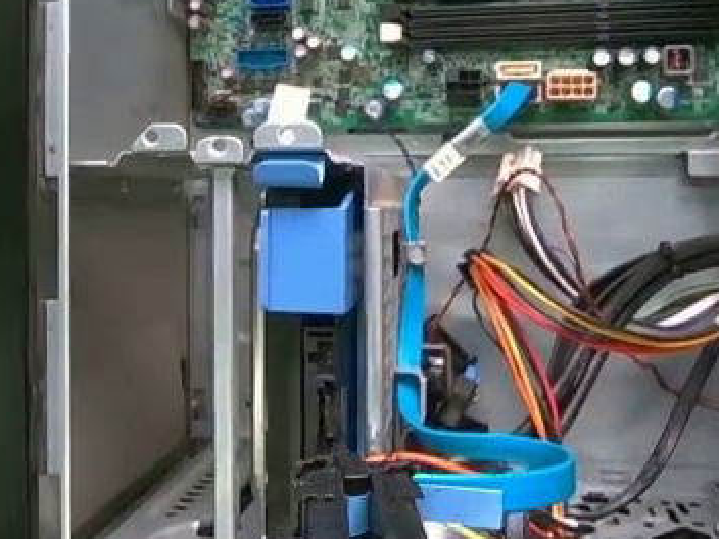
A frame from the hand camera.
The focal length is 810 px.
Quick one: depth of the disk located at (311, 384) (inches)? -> 8.4 in
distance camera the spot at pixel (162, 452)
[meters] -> 0.328 m
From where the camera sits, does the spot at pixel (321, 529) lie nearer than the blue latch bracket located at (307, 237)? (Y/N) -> Y
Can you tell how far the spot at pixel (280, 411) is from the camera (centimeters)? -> 21.4 cm
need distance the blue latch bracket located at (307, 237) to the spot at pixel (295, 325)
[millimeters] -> 24 mm
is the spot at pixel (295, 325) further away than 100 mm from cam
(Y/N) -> Y
